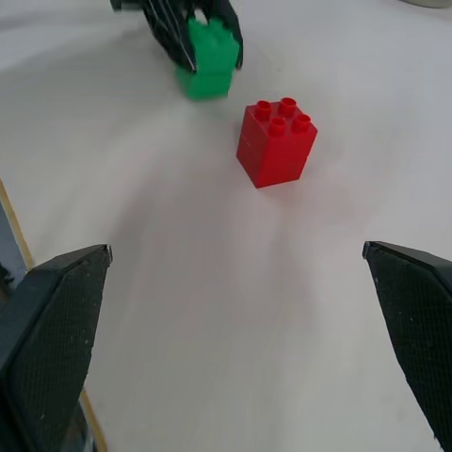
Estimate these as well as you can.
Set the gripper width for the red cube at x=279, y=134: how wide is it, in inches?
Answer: 1.7 in
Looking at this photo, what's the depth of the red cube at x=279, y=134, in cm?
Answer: 20.2 cm
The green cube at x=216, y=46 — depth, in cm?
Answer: 24.4 cm
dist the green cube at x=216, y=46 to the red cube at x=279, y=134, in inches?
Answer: 3.5 in
